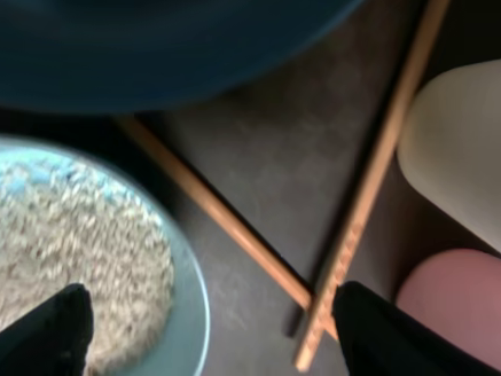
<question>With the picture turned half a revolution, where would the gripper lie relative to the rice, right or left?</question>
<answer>left</answer>
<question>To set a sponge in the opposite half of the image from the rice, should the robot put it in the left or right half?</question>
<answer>right</answer>
